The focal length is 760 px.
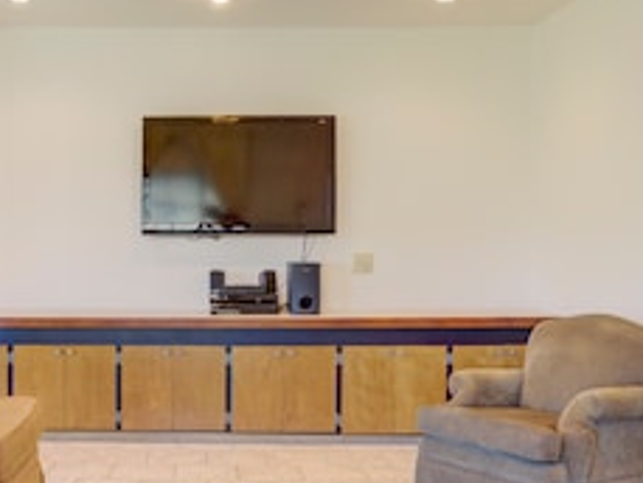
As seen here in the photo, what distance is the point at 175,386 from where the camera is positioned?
470 cm

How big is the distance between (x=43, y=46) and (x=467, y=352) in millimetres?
3459

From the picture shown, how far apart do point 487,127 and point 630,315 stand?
1.76 meters

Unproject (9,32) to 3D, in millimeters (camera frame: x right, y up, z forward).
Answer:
(-2113, 1411, 5157)

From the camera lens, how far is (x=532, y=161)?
17.3 feet

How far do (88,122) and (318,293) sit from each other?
6.37 feet

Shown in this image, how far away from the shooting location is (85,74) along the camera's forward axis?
16.9 feet

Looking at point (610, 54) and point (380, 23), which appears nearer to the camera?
point (610, 54)

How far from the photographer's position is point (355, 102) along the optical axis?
17.2 ft

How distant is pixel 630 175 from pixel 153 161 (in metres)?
2.93

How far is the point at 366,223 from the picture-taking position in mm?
5237

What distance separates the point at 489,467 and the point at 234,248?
97.6 inches

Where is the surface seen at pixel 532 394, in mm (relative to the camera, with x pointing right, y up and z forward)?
(1017, -745, 3710)

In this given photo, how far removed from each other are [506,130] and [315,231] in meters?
1.49

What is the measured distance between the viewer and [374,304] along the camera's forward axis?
5251mm

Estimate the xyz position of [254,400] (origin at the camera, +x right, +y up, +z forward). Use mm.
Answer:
(-421, -988, 4712)

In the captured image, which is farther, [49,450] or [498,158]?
[498,158]

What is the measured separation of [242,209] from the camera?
16.6 feet

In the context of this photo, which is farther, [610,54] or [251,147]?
[251,147]

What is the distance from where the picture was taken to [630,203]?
4095mm

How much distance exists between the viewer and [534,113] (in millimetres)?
5229
